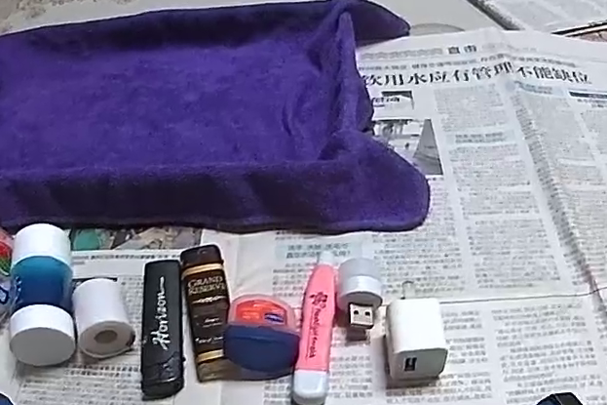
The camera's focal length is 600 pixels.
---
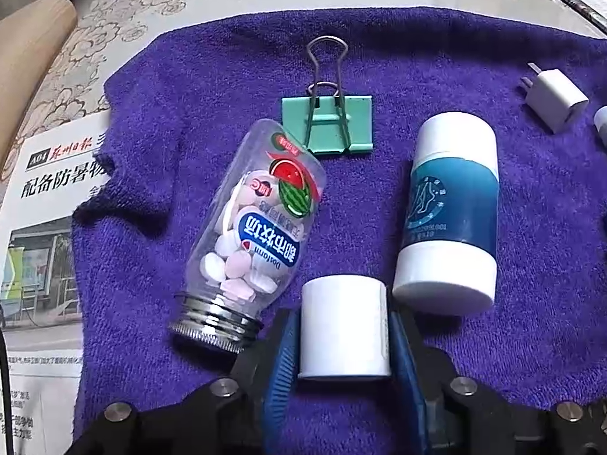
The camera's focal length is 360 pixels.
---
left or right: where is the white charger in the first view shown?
right
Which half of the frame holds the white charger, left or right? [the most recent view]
right
